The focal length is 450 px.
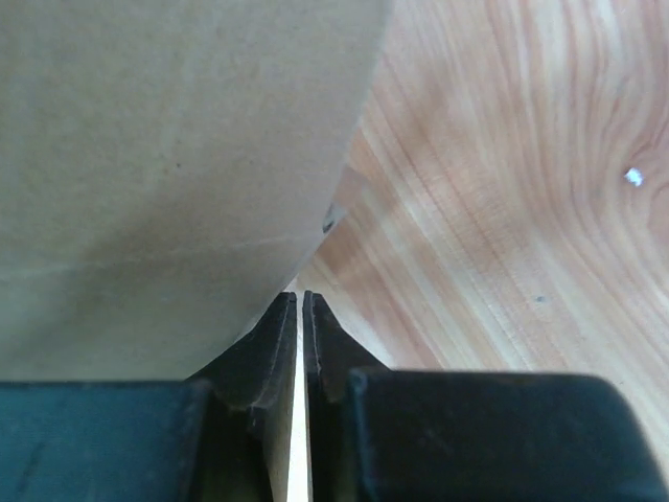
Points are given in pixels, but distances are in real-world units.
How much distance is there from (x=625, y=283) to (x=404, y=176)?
7.2 cm

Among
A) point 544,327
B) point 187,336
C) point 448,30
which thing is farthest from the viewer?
point 187,336

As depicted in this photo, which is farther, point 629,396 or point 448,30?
point 629,396

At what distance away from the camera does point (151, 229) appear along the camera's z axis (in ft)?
0.50

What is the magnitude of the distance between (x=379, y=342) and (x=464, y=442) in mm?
130

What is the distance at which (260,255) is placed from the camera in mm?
156

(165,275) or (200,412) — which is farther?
(165,275)

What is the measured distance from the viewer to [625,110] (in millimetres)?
124

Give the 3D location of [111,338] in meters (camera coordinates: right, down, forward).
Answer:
(-0.087, 0.034, 0.168)

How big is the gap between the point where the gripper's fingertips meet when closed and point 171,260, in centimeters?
4.4

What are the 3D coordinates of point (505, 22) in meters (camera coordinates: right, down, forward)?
(0.045, -0.061, 0.123)

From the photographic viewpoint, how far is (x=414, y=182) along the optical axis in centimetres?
14.1

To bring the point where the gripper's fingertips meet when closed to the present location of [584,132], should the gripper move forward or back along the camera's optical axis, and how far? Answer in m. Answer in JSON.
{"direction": "back", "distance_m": 0.021}

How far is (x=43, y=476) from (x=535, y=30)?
0.14 meters

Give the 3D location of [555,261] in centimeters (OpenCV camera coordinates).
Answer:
(6.6, 0.3, 14.0)

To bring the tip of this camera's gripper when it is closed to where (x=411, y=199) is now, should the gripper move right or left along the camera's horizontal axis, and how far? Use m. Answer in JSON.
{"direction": "right", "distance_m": 0.042}

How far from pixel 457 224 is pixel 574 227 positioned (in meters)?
0.03

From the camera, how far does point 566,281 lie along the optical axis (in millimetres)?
141

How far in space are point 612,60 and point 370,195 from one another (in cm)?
7.2

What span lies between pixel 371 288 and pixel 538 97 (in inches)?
2.95

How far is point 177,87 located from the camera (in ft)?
0.45

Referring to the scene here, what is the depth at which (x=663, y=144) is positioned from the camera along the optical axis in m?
0.13

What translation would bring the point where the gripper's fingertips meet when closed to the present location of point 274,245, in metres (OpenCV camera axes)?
(-0.003, -0.019, 0.005)

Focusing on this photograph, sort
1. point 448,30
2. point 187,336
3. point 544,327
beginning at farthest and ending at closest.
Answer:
point 187,336 > point 544,327 > point 448,30

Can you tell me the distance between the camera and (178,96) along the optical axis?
0.451 ft

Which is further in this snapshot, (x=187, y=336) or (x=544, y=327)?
(x=187, y=336)

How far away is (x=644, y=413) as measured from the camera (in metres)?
0.15
